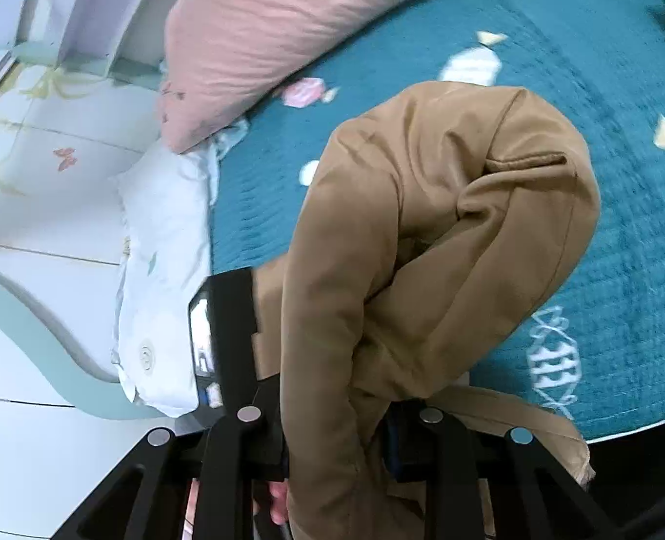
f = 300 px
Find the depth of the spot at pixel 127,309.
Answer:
About 62.8 cm.
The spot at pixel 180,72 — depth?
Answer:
About 40.3 cm.
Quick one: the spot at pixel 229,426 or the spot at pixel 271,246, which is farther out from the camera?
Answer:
The spot at pixel 271,246.
